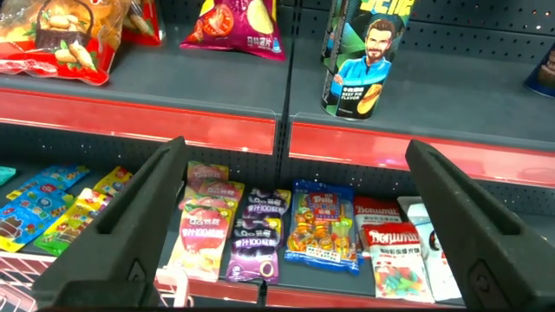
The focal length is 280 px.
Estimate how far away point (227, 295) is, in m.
0.586
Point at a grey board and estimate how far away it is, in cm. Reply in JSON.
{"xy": [230, 82], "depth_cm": 36.9}
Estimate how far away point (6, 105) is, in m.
0.328
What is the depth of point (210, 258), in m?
0.597
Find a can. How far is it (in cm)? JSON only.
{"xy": [370, 27], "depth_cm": 26.3}
